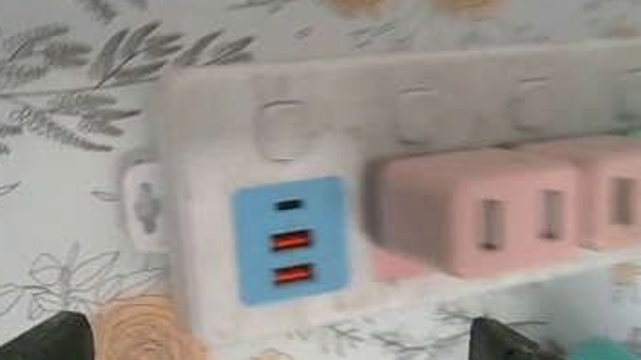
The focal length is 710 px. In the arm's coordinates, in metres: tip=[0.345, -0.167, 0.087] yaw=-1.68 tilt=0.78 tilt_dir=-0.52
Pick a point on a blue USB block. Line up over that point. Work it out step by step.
Blue USB block: at (288, 221)
Going straight down, the gripper lands at: (212, 279)
Offset right in the picture ~ 0.023 m
Offset up in the picture ~ 0.015 m
Picture right, in the arm's axes = (cos(yaw), sin(yaw)) = (cos(-1.68), sin(-1.68)) = (-0.109, -0.994)
Picture up, in the arm's axes = (-sin(yaw), cos(yaw)) = (0.994, -0.109)
Move = offset right * picture right + offset up * picture up = 0.023 * (-0.109, -0.994) + 0.015 * (0.994, -0.109) = (0.012, -0.024) m
Goal = tip + move = (0.345, -0.167) + (0.012, -0.024) = (0.357, -0.191) m
Distance to move = sqrt(0.012**2 + (-0.024)**2) = 0.027 m
Already lined up (within 0.02 m)? 0.027 >= 0.02, so no
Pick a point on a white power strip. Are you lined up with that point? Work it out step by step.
White power strip: at (245, 125)
Going straight down, the gripper lands at: (212, 279)
Offset right in the picture ~ 0.010 m
Offset up in the picture ~ 0.041 m
Picture right, in the arm's axes = (cos(yaw), sin(yaw)) = (cos(-1.68), sin(-1.68)) = (-0.109, -0.994)
Picture up, in the arm's axes = (-sin(yaw), cos(yaw)) = (0.994, -0.109)
Move = offset right * picture right + offset up * picture up = 0.010 * (-0.109, -0.994) + 0.041 * (0.994, -0.109) = (0.040, -0.014) m
Goal = tip + move = (0.345, -0.167) + (0.040, -0.014) = (0.385, -0.181) m
Distance to move = sqrt(0.040**2 + (-0.014)**2) = 0.042 m
Lined up (within 0.02 m)? 0.042 >= 0.02, so no
